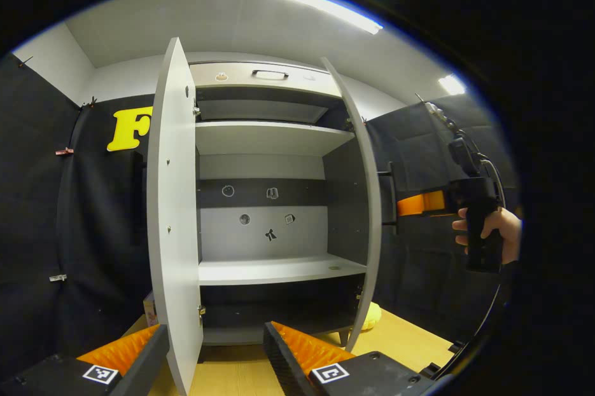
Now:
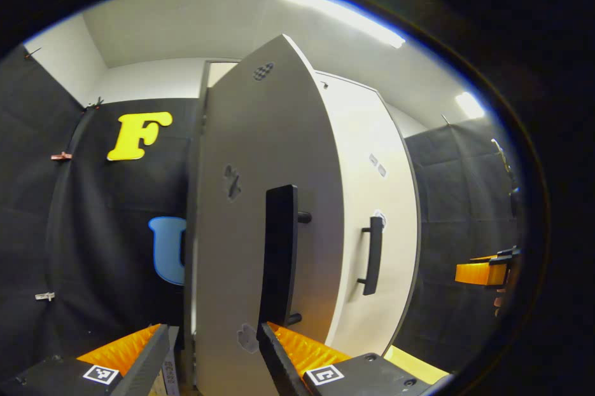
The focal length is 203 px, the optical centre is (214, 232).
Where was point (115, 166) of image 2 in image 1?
[114, 156]
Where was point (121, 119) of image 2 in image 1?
[116, 114]
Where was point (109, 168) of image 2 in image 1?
[109, 158]
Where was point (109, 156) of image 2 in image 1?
[108, 147]
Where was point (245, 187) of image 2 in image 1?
hidden
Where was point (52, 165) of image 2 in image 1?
[57, 160]
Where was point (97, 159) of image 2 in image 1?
[98, 151]
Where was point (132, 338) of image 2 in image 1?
on the gripper
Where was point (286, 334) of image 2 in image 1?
on the gripper
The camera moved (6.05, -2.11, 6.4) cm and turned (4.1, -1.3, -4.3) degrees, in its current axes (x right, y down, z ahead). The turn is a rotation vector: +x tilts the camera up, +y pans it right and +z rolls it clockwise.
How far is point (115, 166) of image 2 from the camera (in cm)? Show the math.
Match in image 1: (114, 156)
Lens distortion: too large to triangulate
Depth by eye ≈ 85.6 cm
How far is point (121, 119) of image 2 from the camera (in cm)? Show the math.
Match in image 1: (116, 114)
Lens distortion: too large to triangulate
Depth by eye ≈ 87.3 cm
